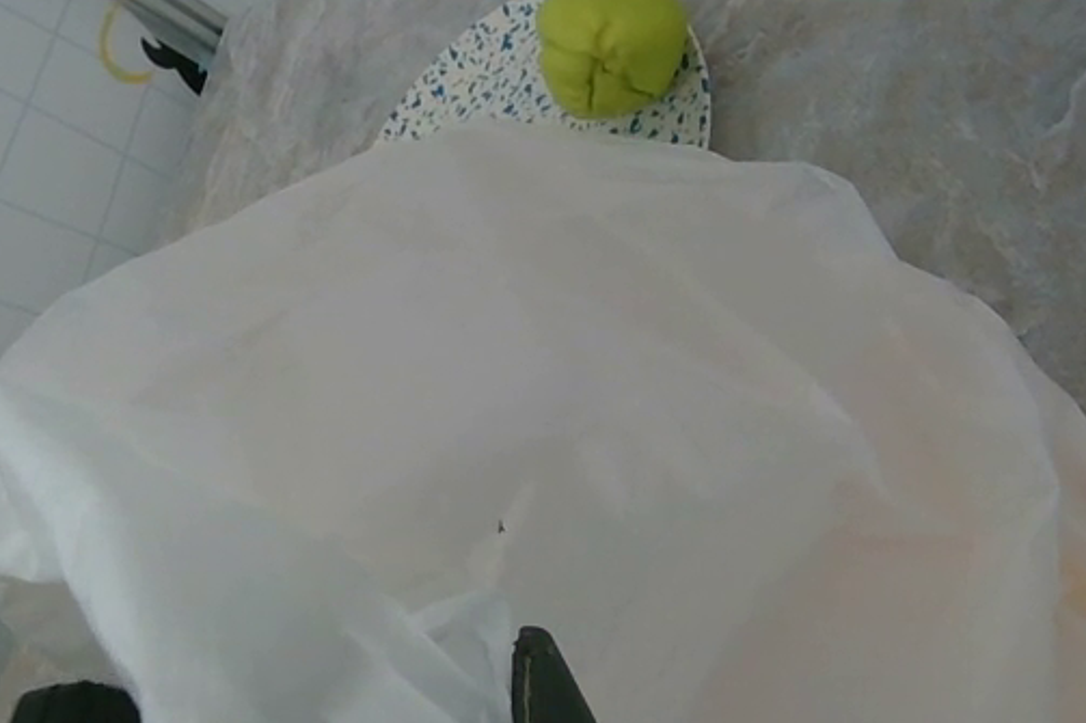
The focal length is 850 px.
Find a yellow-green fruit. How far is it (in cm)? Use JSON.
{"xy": [609, 24], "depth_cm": 34.6}
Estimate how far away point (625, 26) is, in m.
0.347
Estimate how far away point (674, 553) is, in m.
0.240
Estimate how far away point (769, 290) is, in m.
0.288
